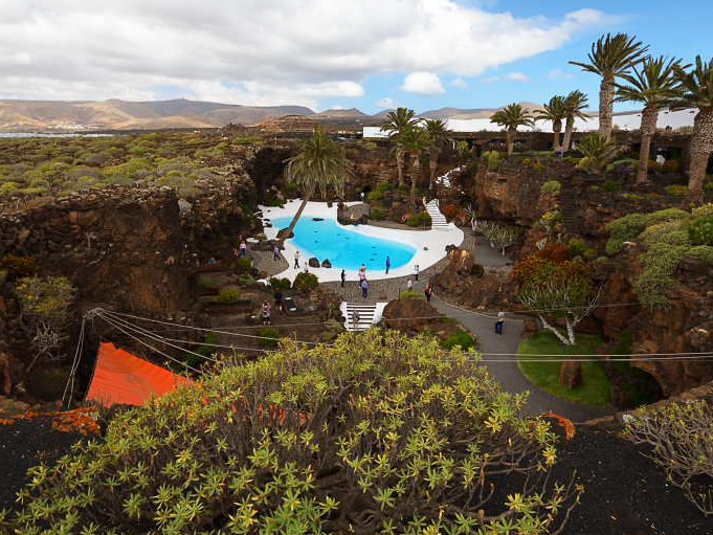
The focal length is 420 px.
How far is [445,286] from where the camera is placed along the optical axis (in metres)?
25.4

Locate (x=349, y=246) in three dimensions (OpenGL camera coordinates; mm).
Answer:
(-616, 1891, -36715)

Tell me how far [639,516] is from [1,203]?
21142 mm

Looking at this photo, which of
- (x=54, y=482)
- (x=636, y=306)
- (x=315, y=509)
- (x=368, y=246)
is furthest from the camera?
(x=368, y=246)

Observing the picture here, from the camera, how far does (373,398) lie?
4598 mm

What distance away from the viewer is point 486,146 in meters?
53.3

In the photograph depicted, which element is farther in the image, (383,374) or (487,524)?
(383,374)

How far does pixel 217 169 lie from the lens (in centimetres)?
3525

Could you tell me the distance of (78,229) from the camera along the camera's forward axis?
1693cm

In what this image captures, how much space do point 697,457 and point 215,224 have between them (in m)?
27.3

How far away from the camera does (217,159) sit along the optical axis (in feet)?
128

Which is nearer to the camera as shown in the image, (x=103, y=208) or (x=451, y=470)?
(x=451, y=470)

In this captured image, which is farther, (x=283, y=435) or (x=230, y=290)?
(x=230, y=290)

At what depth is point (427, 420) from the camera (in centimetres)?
412

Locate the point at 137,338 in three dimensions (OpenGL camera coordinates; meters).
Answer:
(-8.65, -2.79, -16.81)

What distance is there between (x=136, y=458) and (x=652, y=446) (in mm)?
6681

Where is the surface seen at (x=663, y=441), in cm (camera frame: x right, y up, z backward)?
(427, -241, -590)

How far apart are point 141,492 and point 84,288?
1567 centimetres

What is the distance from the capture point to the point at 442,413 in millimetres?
4578

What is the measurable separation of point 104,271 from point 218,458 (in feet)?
53.6

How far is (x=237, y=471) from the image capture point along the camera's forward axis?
3.62 meters

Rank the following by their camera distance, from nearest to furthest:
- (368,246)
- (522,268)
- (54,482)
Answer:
(54,482) < (522,268) < (368,246)

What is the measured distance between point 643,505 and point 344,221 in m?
38.2
